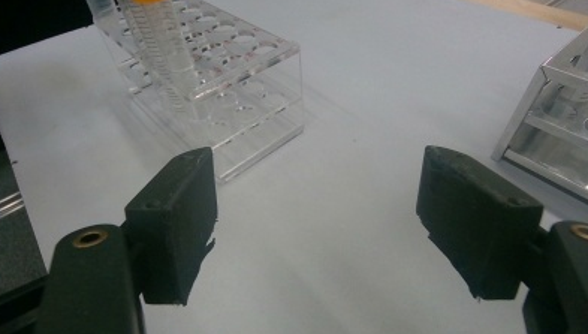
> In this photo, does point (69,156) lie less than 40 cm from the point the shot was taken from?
yes
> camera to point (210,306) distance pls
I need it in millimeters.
about 169 mm
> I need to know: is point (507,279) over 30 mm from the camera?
yes
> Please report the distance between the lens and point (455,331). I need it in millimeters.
about 153 mm
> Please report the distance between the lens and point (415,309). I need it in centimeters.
about 16.2 cm
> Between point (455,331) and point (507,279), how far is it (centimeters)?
about 9.9 cm
